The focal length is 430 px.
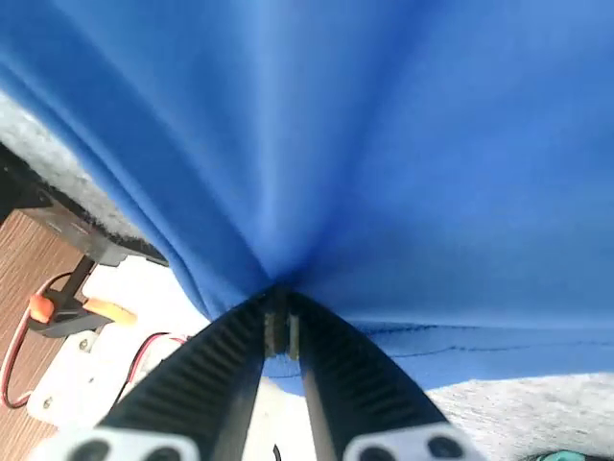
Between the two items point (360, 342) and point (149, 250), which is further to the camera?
point (149, 250)

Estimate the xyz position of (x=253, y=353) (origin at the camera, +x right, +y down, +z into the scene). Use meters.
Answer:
(-0.016, 0.031, 0.108)

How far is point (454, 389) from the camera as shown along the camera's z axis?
7.63 inches

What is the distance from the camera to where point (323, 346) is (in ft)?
0.349

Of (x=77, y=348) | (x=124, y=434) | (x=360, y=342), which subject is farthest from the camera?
(x=77, y=348)

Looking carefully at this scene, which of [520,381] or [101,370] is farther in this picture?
[101,370]

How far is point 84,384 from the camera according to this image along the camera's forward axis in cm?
19.2

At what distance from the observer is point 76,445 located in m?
0.071

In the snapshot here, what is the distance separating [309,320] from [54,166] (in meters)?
0.089

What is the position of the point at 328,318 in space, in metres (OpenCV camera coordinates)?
(0.003, 0.024, 0.117)

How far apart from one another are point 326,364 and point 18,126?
10.2 centimetres

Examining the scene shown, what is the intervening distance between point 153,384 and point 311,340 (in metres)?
0.038

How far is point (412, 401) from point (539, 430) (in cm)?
15.8

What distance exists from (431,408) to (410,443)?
13 millimetres

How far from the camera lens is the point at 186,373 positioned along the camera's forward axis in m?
0.093

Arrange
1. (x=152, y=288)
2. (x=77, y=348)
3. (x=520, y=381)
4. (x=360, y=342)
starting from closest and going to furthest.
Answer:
(x=360, y=342) → (x=520, y=381) → (x=152, y=288) → (x=77, y=348)

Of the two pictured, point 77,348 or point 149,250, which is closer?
point 149,250

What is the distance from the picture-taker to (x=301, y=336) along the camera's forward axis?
118 mm

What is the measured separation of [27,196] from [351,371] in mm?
124

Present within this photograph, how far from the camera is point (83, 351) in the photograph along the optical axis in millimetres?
203

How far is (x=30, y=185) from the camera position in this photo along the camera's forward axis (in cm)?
14.3

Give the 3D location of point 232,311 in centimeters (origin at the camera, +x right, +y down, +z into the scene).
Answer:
(-2.2, 2.1, 11.5)

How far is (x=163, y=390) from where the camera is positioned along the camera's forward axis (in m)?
0.088
